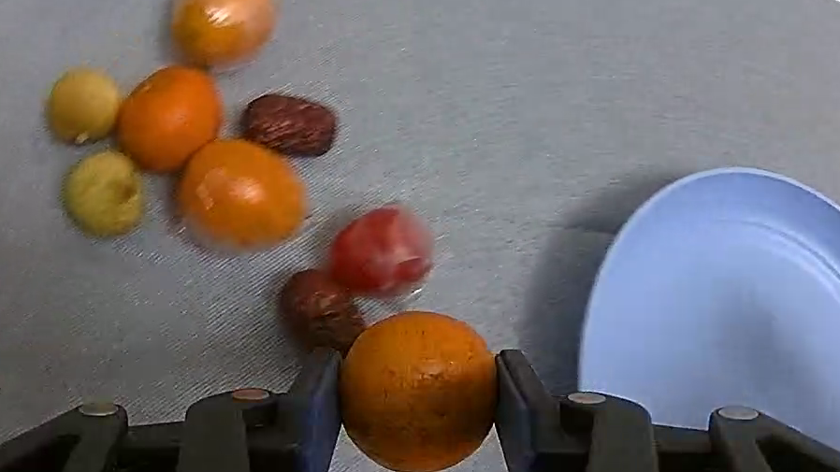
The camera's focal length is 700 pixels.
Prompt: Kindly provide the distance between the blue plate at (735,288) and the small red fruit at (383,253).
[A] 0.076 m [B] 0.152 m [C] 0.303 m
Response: B

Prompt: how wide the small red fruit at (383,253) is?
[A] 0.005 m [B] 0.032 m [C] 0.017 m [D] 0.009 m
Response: B

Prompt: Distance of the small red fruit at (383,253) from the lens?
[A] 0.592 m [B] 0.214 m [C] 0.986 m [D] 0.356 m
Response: B

